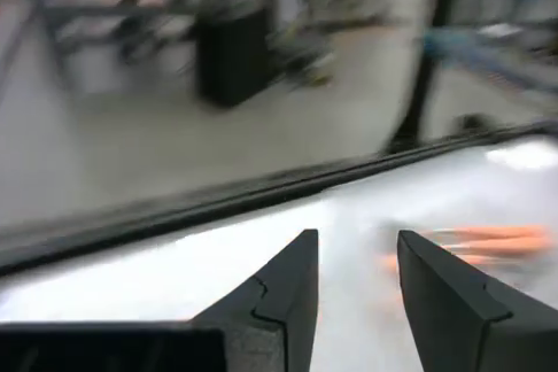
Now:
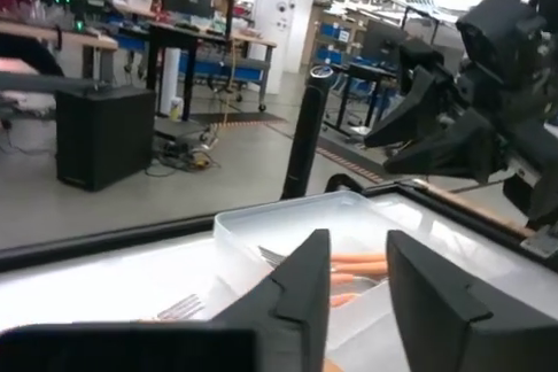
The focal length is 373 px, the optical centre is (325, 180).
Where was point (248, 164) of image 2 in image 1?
[369, 76]
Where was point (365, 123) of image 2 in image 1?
[506, 18]
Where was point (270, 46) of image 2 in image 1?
out of view
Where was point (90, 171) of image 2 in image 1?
[221, 92]
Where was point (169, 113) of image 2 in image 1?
[292, 23]
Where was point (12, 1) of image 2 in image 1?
out of view
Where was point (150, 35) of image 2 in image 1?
out of view
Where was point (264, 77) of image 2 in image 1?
out of view
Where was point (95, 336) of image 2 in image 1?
on the gripper
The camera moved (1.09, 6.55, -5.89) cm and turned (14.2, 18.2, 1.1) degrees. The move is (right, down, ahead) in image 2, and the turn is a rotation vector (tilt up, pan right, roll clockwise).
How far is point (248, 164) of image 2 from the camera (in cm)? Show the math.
Same point in image 1: (369, 76)
Lens distortion: small
Without the rotation = (369, 76) rotated by (-14.2, -18.2, -1.1) degrees = (248, 171)
Shift in y = 171 - 164 = 7 px, too small to triangulate
Depth ~ 331.9 cm
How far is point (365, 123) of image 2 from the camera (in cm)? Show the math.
Same point in image 1: (506, 18)
Lens distortion: small
Without the rotation = (506, 18) rotated by (-14.2, -18.2, -1.1) degrees = (366, 127)
Shift in y = 127 - 123 = 4 px, too small to triangulate
Depth ~ 523.0 cm
